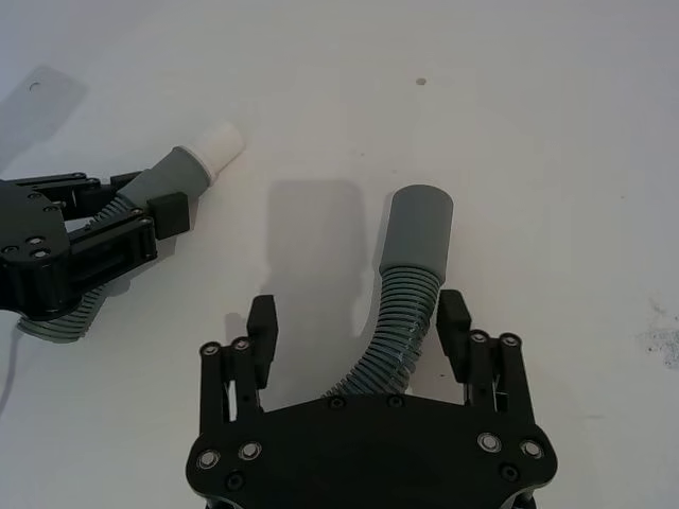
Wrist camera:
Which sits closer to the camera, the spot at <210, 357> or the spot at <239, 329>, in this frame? spot at <210, 357>
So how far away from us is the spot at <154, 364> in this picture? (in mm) 196
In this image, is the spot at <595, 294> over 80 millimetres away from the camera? yes
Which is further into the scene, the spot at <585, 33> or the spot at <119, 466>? spot at <585, 33>
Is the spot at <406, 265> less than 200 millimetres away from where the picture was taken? yes
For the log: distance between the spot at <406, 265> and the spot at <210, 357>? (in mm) 83
